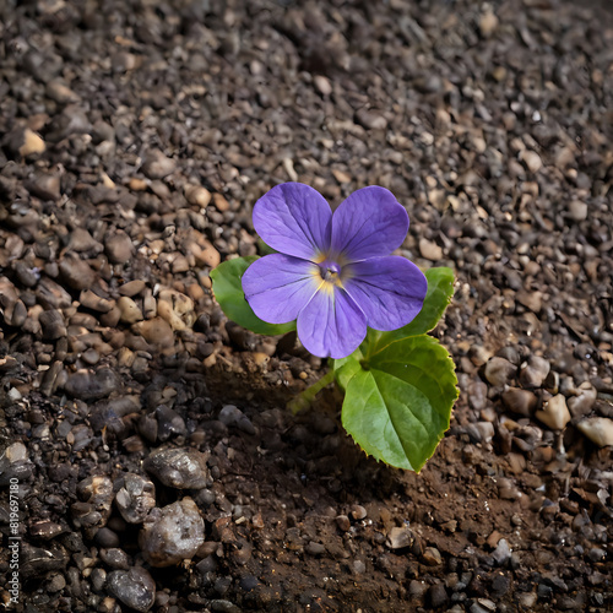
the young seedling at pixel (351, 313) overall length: 5.0 cm.
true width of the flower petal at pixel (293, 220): 1.2 cm.
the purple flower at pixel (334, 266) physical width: 3.0 cm.
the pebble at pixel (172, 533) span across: 1.0 cm.
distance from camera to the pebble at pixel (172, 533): 16.0 cm.
